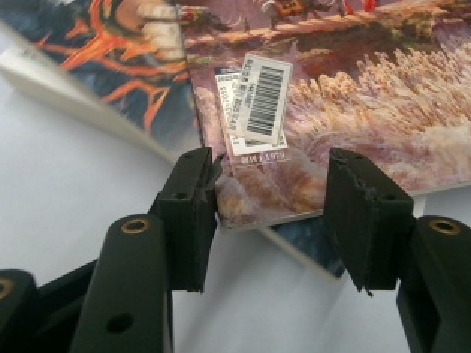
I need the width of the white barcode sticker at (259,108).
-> 18 millimetres
